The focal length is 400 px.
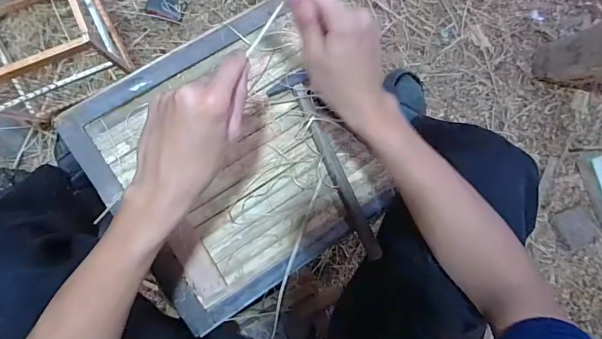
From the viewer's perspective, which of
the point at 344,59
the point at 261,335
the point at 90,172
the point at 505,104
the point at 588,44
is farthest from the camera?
the point at 505,104

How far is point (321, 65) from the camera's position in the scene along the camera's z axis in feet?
1.22

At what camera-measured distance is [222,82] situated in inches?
12.10

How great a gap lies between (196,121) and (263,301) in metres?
0.43

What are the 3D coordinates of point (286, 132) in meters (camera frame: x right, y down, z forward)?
(-0.021, -0.052, 0.560)

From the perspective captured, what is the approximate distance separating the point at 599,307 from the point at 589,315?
31 millimetres

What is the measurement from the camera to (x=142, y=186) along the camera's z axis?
313 millimetres

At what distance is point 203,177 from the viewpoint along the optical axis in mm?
324

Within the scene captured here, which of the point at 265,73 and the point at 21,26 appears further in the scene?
the point at 21,26

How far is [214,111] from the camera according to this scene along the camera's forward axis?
301 millimetres

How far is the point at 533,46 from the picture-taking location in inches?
38.26

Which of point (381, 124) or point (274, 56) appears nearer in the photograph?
point (381, 124)

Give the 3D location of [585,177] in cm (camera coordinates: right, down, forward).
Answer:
(67.1, 1.9, 97.4)

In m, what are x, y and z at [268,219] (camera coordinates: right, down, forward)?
(-0.045, 0.069, 0.554)

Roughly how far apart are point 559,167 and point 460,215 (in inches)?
30.26

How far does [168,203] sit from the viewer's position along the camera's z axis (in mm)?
319

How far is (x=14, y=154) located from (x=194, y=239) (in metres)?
0.51

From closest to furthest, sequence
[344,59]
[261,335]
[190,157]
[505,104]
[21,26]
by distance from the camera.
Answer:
[190,157] → [344,59] → [261,335] → [21,26] → [505,104]

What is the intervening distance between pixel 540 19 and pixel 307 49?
2.904 ft

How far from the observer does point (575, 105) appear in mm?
987

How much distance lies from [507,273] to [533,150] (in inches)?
28.36

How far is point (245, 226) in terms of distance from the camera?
0.55 m
